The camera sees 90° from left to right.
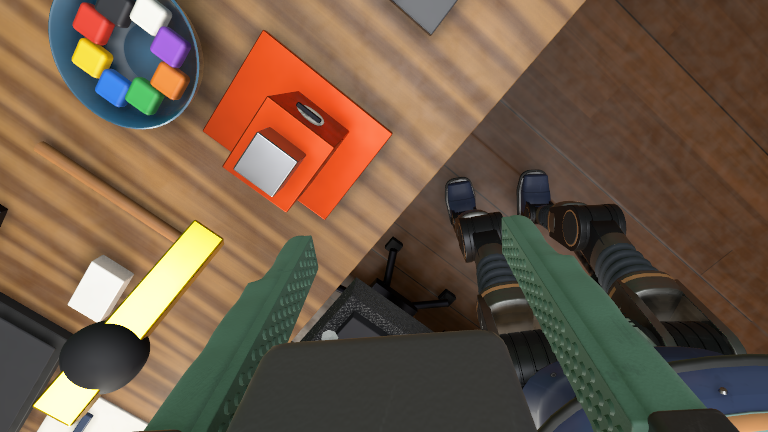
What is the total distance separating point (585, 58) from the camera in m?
1.218

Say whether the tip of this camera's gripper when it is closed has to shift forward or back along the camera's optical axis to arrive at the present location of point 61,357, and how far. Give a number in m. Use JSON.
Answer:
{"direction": "forward", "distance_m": 0.133}

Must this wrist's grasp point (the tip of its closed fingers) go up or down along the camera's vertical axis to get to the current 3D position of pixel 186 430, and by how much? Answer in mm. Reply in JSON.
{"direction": "down", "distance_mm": 32}

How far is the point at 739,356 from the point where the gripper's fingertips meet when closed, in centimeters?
40.6

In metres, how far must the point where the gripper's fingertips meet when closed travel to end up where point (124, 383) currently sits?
0.295

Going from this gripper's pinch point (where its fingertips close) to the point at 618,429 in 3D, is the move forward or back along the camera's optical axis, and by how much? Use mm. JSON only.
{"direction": "back", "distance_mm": 95}

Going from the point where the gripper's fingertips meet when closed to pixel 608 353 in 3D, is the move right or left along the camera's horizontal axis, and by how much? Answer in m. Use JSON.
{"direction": "right", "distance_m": 0.039}

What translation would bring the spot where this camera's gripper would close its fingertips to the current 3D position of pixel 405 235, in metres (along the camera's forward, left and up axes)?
(1.289, -0.071, -0.062)

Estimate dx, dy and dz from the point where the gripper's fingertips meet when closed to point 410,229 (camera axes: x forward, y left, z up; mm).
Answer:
(1280, -90, -39)

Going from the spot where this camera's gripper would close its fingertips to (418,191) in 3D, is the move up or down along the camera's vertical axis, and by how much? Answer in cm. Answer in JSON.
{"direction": "up", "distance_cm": 5.0}

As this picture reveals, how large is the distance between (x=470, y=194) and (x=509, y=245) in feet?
3.971

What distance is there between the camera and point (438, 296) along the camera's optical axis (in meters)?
1.536

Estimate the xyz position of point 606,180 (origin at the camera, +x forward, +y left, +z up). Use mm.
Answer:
(1348, -777, 124)

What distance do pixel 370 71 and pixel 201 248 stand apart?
0.332 metres

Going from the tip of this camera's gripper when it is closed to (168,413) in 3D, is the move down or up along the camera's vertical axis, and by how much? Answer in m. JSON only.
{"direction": "down", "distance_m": 0.031}

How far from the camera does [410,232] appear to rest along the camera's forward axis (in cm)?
145.2

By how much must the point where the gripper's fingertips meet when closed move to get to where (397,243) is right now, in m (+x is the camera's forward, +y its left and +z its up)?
(1.270, -0.040, -0.091)

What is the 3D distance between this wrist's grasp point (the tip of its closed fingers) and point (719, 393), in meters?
0.373

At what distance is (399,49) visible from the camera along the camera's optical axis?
1.729ft

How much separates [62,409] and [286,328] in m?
0.292
